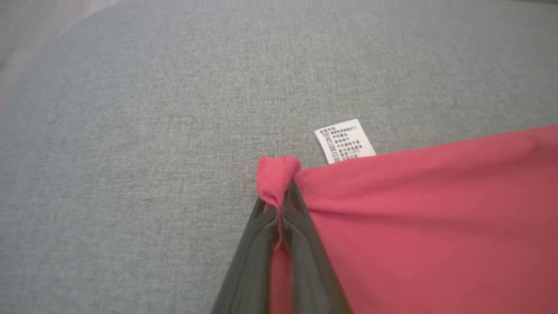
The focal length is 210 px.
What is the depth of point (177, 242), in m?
0.097
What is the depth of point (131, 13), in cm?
18.3
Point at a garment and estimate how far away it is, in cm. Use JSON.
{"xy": [414, 218], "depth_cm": 9.6}
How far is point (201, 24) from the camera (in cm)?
16.6
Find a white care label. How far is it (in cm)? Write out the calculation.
Position in the image: (344, 140)
Edges: (322, 149), (366, 136)
Apparent size = sqrt((366 - 322)**2 + (149 - 136)**2) = 46 px
Actual size ~ 2.5 cm
Distance = focal length * actual size / apparent size = 210 * 2.5 / 46 = 11.4 cm
